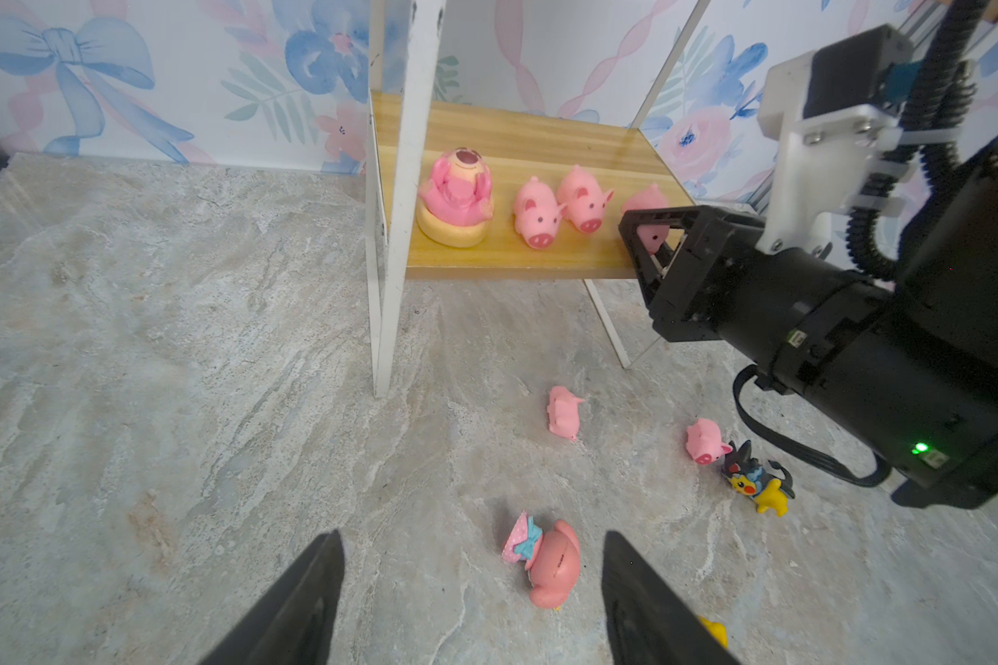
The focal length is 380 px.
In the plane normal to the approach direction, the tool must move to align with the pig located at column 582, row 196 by 3.2 inches to the right and 1.8 inches up.
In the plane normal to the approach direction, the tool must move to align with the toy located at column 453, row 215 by 0.4 inches to the left and 1.6 inches up.
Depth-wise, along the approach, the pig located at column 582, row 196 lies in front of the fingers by 9.0 inches.
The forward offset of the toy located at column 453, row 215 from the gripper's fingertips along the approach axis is 6.9 inches.
